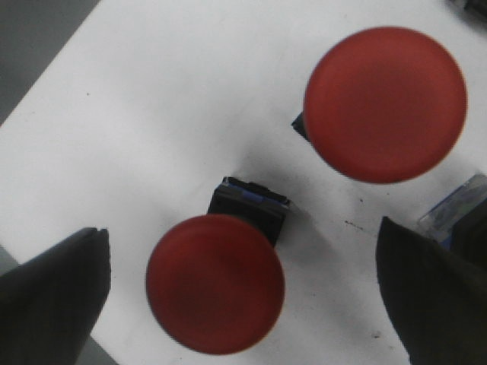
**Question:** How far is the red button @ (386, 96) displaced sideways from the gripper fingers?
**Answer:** 3.5 cm to the right, more or less.

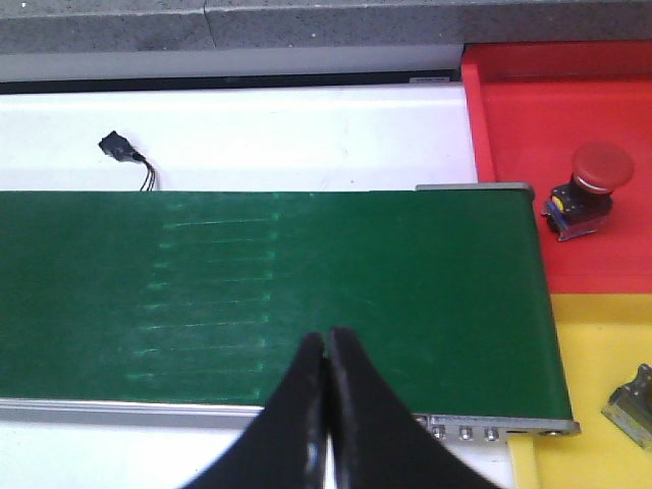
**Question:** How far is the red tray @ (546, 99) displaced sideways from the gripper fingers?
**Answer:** 20.1 cm to the right, more or less.

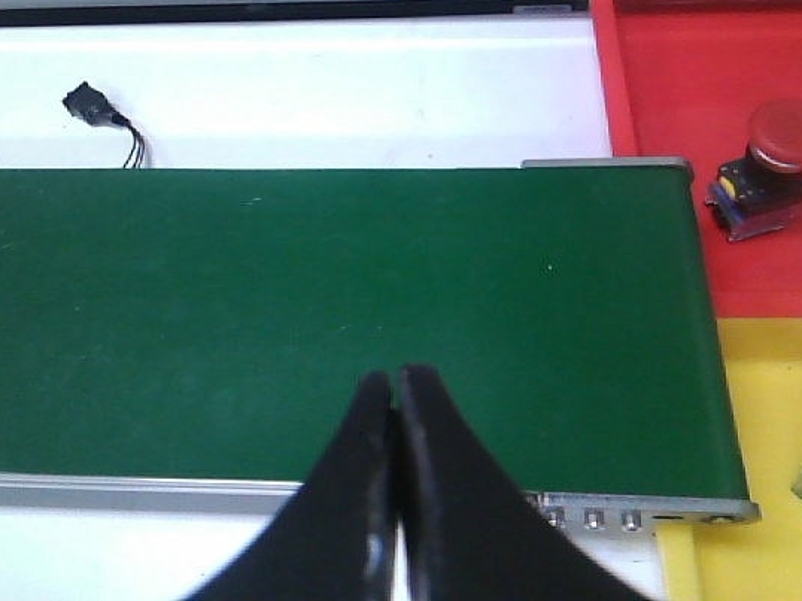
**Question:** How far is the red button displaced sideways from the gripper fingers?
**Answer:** 17.9 cm to the right, more or less.

